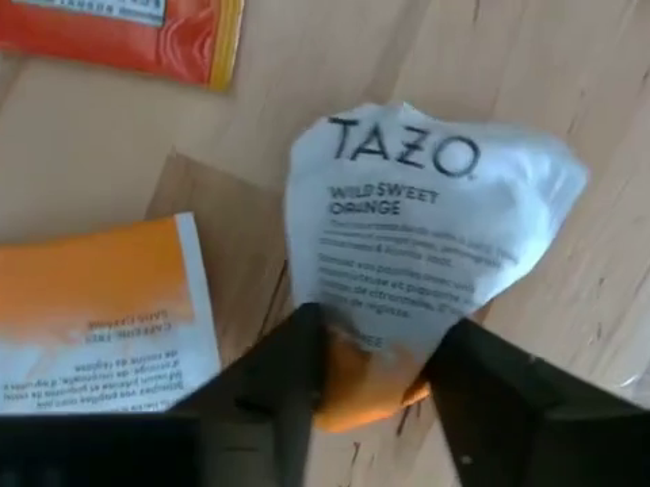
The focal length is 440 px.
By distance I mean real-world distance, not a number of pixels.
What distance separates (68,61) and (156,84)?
0.068 ft

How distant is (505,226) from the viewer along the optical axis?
82mm

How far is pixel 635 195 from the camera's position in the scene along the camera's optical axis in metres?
0.101

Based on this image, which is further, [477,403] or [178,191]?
[178,191]

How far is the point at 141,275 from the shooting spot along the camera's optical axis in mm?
107

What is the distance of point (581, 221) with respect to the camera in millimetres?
103

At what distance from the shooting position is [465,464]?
3.18 inches

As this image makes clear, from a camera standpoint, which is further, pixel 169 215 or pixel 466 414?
pixel 169 215

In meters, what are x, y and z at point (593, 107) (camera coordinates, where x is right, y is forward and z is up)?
(0.062, 0.098, 0.031)

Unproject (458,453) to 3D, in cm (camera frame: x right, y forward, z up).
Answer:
(2.6, 8.3, -4.1)

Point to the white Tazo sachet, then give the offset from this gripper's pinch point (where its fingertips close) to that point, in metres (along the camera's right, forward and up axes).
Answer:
(429, 230), offset (0.006, -0.026, 0.021)

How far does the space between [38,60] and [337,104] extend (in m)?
0.070

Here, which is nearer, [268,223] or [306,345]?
[306,345]

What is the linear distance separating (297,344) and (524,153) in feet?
0.185

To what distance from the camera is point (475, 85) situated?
3.88 inches

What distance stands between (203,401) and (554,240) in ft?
0.285

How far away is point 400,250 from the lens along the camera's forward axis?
0.278ft

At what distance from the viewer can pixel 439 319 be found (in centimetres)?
8.9
